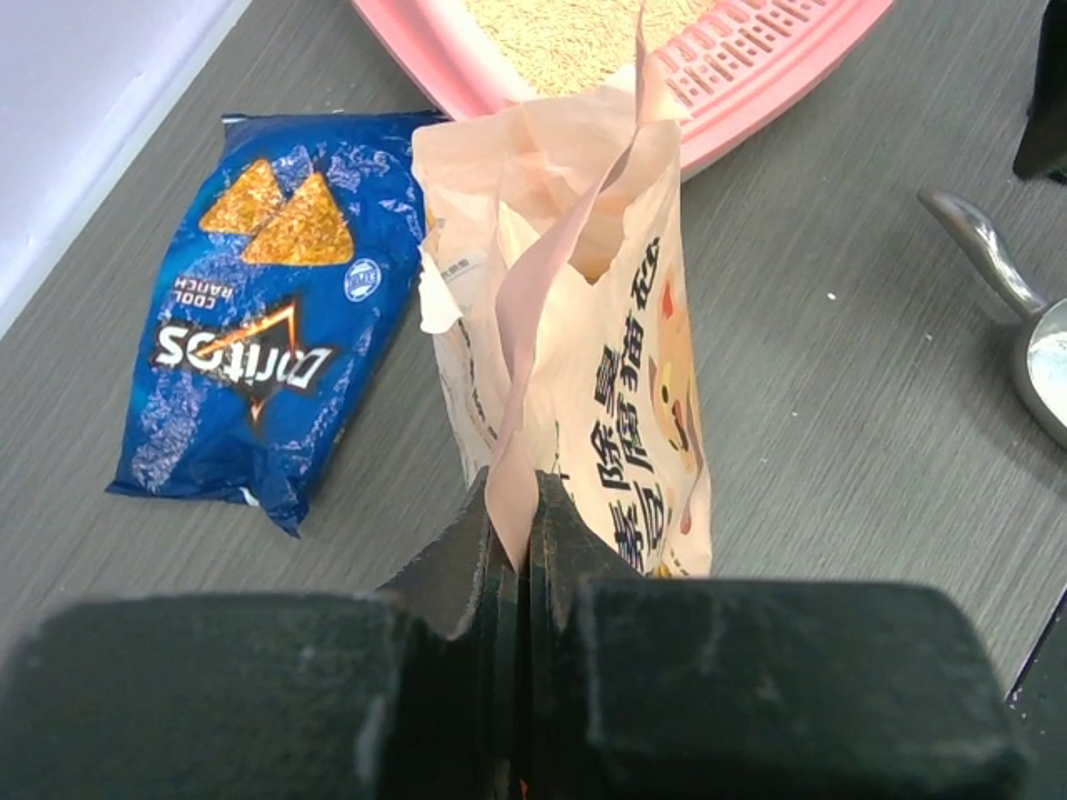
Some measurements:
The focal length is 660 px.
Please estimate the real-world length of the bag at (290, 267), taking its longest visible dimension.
roughly 10.6 inches
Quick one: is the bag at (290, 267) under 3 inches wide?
no
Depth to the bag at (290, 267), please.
roughly 17.3 inches
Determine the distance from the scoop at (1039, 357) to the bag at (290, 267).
roughly 18.2 inches
